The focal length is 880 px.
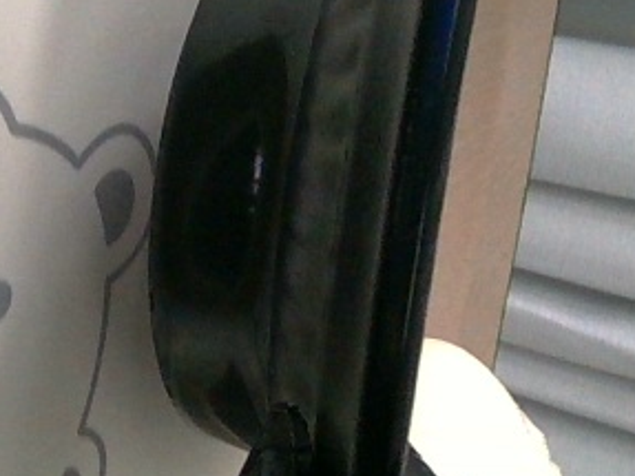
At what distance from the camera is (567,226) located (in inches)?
14.29

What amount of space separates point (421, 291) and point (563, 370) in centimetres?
31.6

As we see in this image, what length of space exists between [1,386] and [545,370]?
0.264 m

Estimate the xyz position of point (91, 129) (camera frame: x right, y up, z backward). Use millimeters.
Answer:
(-44, 21, -167)

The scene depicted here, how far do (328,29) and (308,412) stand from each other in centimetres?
3.9

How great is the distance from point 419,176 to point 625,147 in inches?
11.93

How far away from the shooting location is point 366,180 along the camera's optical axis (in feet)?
0.240

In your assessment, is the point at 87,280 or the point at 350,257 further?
the point at 87,280

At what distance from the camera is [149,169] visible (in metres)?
0.192

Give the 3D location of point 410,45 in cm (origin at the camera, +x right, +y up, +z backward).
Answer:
(0.7, 1.5, -6.9)

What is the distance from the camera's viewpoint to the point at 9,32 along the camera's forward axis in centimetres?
13.9

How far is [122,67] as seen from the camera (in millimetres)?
172

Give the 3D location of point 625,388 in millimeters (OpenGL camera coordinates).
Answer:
(120, -59, -360)

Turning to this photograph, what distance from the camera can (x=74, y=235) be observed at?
17.0 cm

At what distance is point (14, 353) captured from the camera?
0.161 meters

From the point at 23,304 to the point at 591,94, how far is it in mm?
266

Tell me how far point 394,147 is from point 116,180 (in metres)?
0.121

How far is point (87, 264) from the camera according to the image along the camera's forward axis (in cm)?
17.7

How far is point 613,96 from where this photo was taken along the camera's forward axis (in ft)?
1.166
